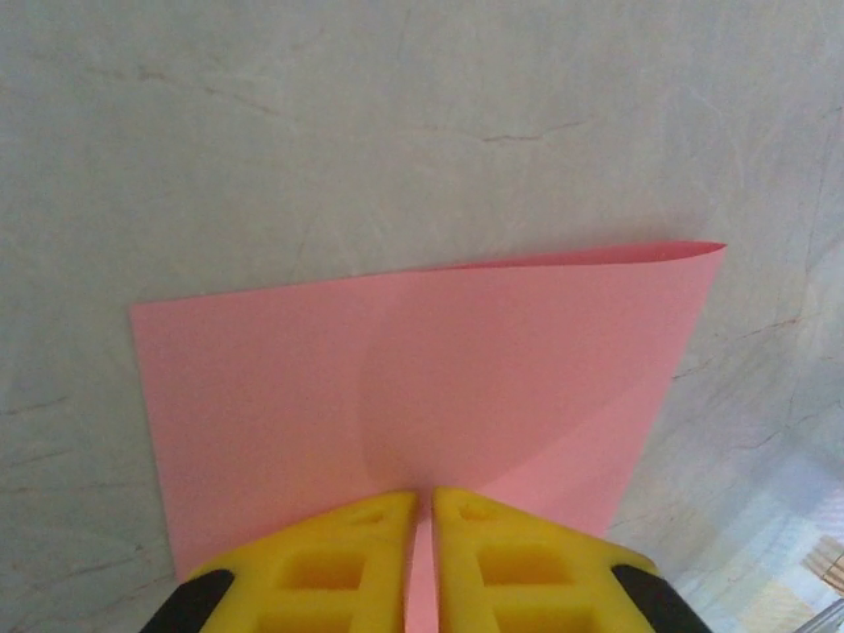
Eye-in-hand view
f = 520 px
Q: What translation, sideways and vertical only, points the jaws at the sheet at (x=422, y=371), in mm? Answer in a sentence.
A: Centering the claw on the sheet at (x=422, y=371) means moving it 0 mm to the right and 32 mm up.
